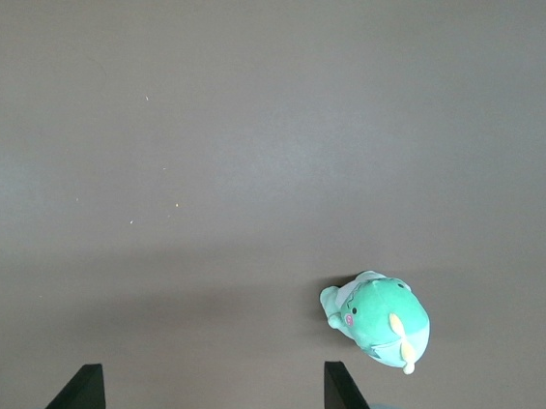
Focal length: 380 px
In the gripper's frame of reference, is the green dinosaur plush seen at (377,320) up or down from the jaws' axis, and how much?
7.9 cm down
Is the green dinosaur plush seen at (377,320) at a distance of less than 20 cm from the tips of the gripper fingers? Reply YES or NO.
NO
